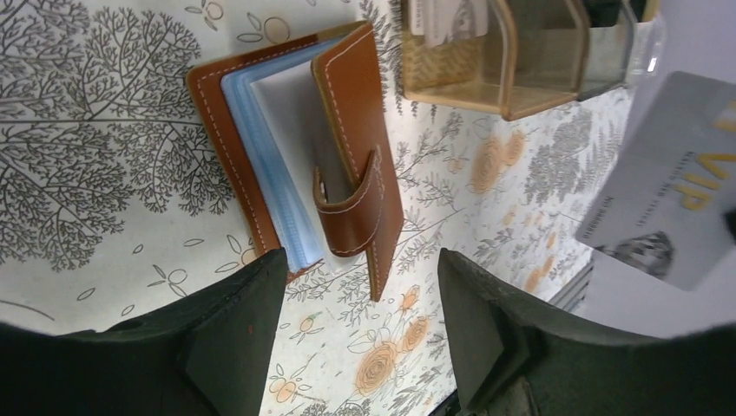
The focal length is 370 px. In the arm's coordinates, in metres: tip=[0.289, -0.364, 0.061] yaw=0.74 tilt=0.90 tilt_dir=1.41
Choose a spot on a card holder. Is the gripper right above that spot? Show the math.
Card holder: at (361, 214)
Spot straight below the gripper: (312, 233)
Offset right in the picture ≈ -0.010 m (measured in the arm's xy plane; from this camera angle, the point appears right of the landing spot)
Offset up in the picture ≈ 0.024 m
Picture right, in the arm's axes = (cos(yaw), sin(yaw)) = (cos(0.74), sin(0.74)) = (0.738, 0.674)
Picture up, in the arm's axes = (-sin(yaw), cos(yaw)) = (-0.674, 0.738)
Move = offset right × picture right + offset up × picture up = -0.010 × (0.738, 0.674) + 0.024 × (-0.674, 0.738) = (-0.024, 0.011) m
Target = tip + move = (0.289, -0.364) + (-0.024, 0.011) = (0.265, -0.353) m
Distance to move = √((-0.024)² + 0.011²) = 0.026 m
Lined up (within 0.02 m)? 0.026 ≥ 0.02, so no
